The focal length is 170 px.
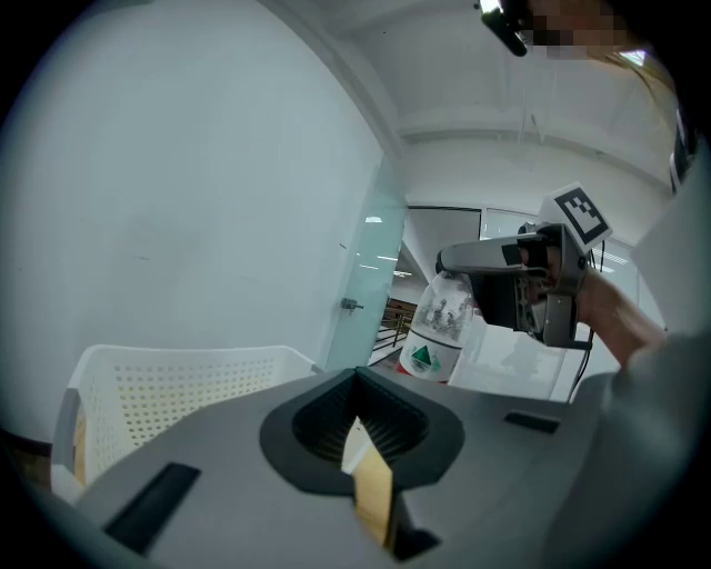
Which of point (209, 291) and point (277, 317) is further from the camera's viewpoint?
point (277, 317)

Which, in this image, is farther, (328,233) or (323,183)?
(328,233)

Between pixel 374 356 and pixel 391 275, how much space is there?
6.109 feet

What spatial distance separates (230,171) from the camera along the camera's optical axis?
503 mm

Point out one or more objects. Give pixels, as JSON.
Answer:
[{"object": "basket", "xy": [167, 373]}, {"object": "bottle", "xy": [437, 328]}]

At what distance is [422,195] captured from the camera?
1858 millimetres

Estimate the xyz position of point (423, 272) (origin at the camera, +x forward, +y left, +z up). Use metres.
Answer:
(3.803, -1.621, 0.304)

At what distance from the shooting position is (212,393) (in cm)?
21.0

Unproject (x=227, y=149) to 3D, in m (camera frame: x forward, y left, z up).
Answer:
(0.455, 0.507, 0.540)

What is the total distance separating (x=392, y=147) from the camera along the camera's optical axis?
1857mm

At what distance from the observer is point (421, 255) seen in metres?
3.38

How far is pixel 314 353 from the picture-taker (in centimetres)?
122.7

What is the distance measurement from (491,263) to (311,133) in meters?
1.09

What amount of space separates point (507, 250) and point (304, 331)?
3.721 ft

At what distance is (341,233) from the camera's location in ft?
3.84

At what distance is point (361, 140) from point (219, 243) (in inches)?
48.88

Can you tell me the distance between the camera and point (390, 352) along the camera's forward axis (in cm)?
356.5
